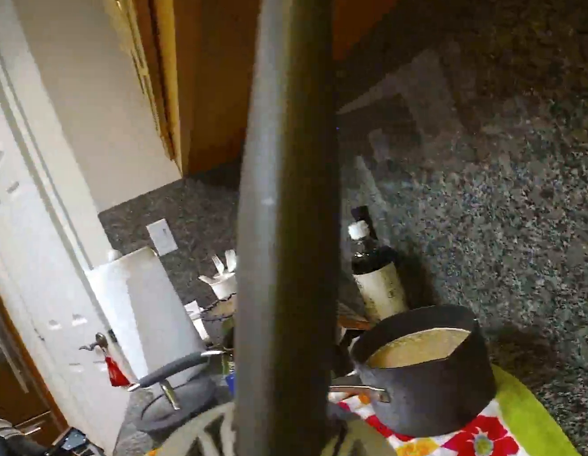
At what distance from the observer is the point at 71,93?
55.58 inches

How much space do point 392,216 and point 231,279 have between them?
25.71 inches

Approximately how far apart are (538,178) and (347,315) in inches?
14.80

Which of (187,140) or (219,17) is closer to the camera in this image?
(219,17)

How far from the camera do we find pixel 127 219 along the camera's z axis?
144.5cm

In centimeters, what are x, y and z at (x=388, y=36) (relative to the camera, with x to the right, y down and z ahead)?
(12.5, -25.5, 58.4)

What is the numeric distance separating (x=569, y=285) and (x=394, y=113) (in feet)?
1.110

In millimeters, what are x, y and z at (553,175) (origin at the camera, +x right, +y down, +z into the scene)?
(250, -53, 410)

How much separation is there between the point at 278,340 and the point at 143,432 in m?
0.738

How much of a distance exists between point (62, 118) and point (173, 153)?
423 millimetres

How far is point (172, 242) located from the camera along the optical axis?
1.473m

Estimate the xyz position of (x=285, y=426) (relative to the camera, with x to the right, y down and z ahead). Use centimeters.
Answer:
(-0.1, 3.4, 7.2)

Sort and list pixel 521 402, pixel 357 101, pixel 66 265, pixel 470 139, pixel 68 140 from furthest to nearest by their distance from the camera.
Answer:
pixel 66 265 > pixel 68 140 > pixel 357 101 > pixel 470 139 > pixel 521 402

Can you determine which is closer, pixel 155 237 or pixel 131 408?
pixel 131 408

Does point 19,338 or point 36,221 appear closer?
point 36,221

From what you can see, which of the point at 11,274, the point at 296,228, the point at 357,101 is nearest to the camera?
the point at 296,228

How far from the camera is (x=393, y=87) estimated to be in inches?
24.41

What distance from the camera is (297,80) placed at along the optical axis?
0.238ft

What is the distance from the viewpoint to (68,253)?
157.6 cm

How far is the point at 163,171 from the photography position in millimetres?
1482

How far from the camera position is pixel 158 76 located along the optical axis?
0.636 meters

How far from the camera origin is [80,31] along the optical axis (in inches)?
55.71

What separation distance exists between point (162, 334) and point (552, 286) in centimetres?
67.5
